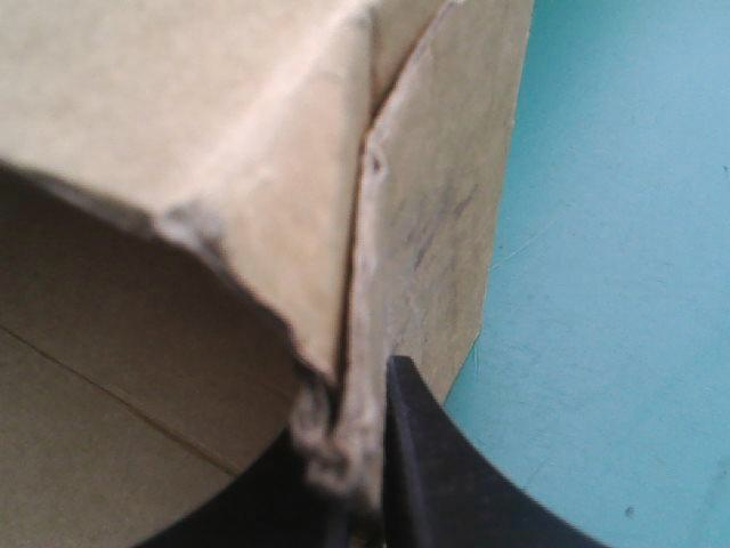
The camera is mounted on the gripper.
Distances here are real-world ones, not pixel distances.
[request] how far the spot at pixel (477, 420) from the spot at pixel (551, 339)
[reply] It's about 4.9cm.
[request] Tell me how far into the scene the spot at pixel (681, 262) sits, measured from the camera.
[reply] Looks like 25.6cm.
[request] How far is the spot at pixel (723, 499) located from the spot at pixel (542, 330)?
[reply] 8.7cm
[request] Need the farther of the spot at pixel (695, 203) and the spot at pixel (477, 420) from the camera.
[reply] That would be the spot at pixel (695, 203).
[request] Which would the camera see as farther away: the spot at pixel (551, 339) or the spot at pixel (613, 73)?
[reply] The spot at pixel (613, 73) is the more distant one.
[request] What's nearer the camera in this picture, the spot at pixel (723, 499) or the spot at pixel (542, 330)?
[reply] That would be the spot at pixel (723, 499).
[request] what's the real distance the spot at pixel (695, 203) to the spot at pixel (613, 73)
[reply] Approximately 9.4cm.
